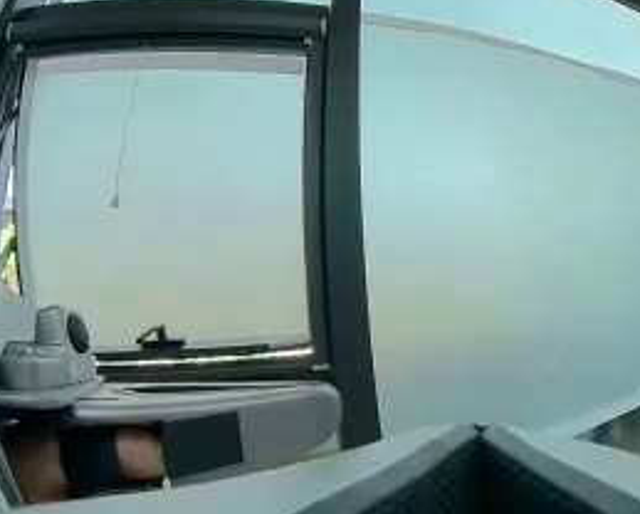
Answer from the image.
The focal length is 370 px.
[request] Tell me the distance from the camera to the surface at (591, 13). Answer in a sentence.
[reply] The camera is 43.5 inches from the surface at (591, 13).
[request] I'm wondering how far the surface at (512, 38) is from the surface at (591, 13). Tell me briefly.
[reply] About 21.6 inches.
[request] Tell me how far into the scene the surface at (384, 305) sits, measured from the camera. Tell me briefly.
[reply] Roughly 33.8 inches.
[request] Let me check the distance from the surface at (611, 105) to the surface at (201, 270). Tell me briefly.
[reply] Around 56.0 inches, point to point.
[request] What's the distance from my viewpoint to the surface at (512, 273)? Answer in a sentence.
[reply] I'd estimate 34.7 inches.
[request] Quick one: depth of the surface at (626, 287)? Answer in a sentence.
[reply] The surface at (626, 287) sits about 34.7 inches away.
